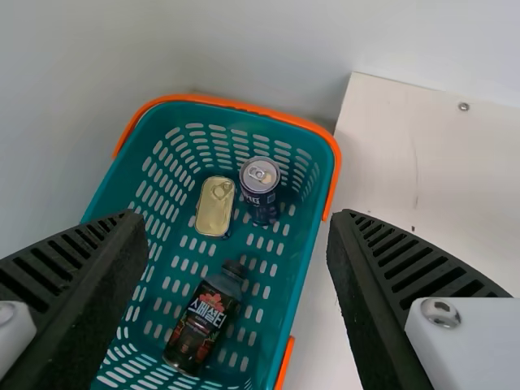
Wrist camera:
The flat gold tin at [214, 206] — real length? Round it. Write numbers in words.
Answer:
ten centimetres
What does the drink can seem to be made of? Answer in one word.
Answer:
Metal
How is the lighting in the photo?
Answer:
Fairly even, with soft shadows
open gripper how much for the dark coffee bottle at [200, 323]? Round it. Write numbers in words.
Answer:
six centimetres
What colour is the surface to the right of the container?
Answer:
White or off-white
